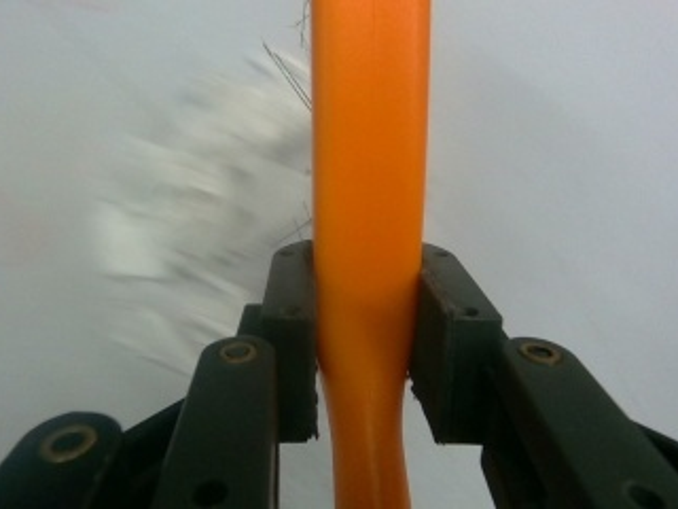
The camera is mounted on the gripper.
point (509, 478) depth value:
7 cm
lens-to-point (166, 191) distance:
23 cm
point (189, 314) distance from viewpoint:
21 cm
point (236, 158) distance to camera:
23 cm
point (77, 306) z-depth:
21 cm
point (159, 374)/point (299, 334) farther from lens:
point (159, 374)
